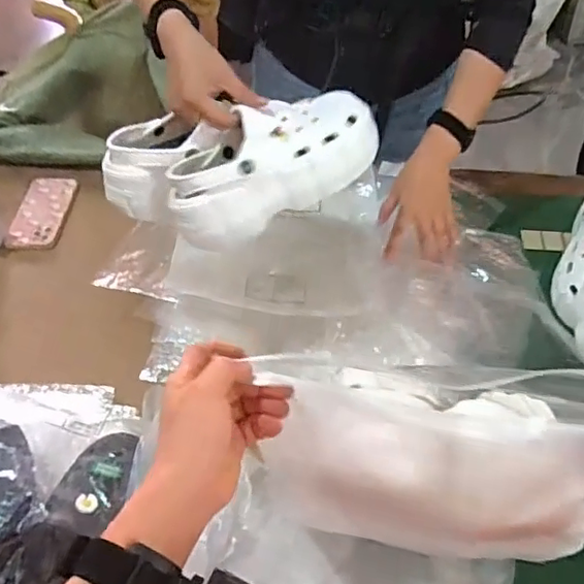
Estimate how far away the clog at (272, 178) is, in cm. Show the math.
Opposite edges: (170, 209), (370, 109)
Real size ≈ 25.1 cm
Size in pixels = √((370 - 170)² + (209 - 109)²) = 224 px
Focal length ≈ 620 px
Distance = focal length × real size / size in pixels = 620 × 25.1 / 224 = 69.5 cm
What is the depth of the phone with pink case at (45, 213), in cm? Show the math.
Opposite edges: (56, 177), (27, 249)
Real size ≈ 12.8 cm
Size in pixels = √((56 - 27)² + (249 - 177)²) = 78 px
Distance = focal length × real size / size in pixels = 620 × 12.8 / 78 = 101.7 cm
